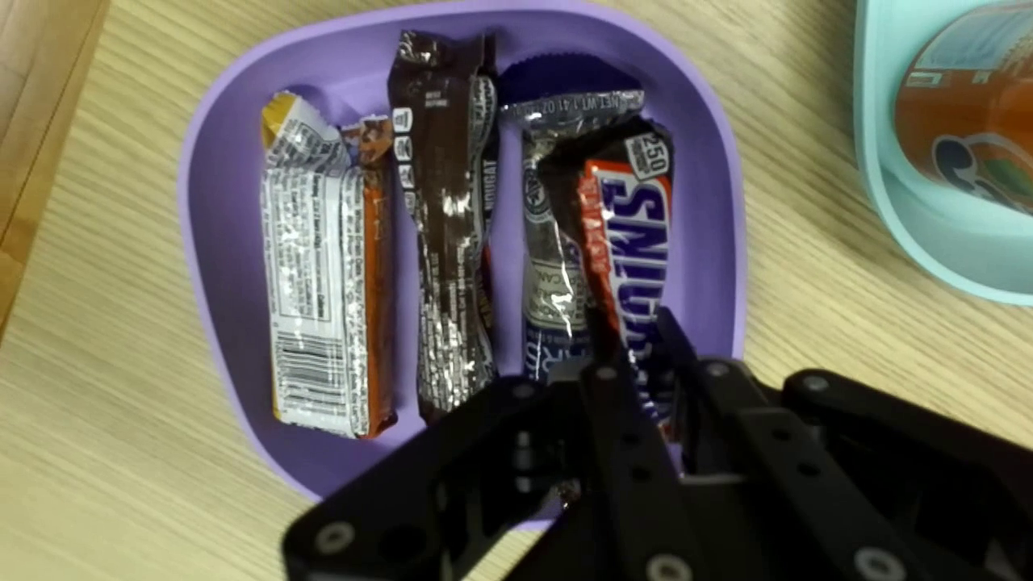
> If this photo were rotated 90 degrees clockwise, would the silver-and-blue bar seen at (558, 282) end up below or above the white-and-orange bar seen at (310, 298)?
below
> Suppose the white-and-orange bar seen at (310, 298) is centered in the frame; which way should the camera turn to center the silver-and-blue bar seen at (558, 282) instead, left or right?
right
